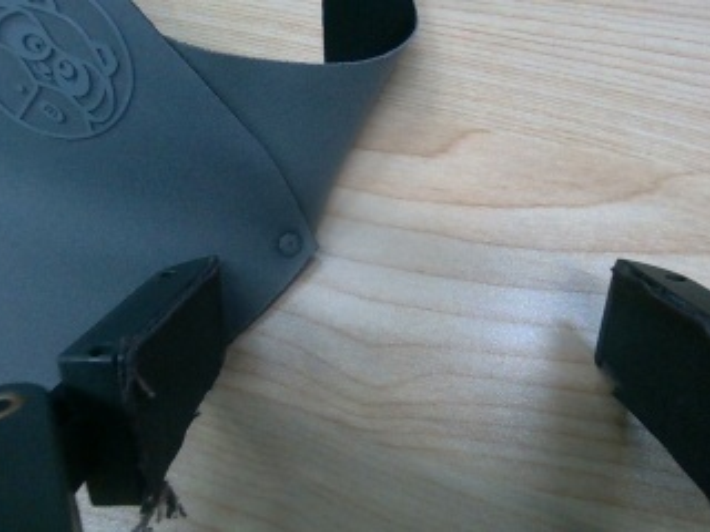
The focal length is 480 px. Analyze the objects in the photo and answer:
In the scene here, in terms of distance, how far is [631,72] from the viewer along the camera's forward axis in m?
0.143

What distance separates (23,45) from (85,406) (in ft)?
0.197

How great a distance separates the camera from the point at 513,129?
0.137m

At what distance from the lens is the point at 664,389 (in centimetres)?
7.6

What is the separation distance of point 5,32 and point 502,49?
0.127 m

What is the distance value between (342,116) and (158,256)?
5.5 centimetres

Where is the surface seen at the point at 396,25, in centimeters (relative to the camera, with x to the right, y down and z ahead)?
(1.3, -7.6, 15.0)

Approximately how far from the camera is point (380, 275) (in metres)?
0.122

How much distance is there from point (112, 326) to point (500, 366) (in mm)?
82

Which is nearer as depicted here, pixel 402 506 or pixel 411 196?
pixel 402 506

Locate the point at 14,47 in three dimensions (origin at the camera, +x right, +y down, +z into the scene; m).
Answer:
(-0.056, -0.036, 0.079)

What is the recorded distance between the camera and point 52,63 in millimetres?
82

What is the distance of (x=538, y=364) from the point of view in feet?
0.368

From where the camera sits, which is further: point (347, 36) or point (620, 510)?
point (347, 36)

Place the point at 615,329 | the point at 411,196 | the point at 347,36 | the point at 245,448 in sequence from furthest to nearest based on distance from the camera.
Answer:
the point at 347,36, the point at 411,196, the point at 245,448, the point at 615,329

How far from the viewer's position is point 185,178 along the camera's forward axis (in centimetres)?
10.4

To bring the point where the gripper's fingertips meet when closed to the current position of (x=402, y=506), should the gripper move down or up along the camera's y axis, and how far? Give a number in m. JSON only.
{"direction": "down", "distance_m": 0.045}

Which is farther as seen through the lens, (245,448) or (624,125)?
(624,125)

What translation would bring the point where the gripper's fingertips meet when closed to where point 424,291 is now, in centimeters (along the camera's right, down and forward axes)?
(0.7, 0.0, 0.8)

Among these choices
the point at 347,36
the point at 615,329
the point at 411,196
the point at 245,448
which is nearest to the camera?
the point at 615,329

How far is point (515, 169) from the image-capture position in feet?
0.433

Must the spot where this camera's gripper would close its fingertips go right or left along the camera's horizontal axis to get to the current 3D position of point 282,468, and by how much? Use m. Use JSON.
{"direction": "left", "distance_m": 0.027}

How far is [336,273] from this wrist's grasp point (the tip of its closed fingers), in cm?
1.9

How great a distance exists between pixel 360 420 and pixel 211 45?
121 mm

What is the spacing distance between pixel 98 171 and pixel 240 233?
0.032 meters

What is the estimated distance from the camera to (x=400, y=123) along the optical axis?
0.140 meters

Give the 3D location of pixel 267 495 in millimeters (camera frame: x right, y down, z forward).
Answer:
(-19, 50, 105)
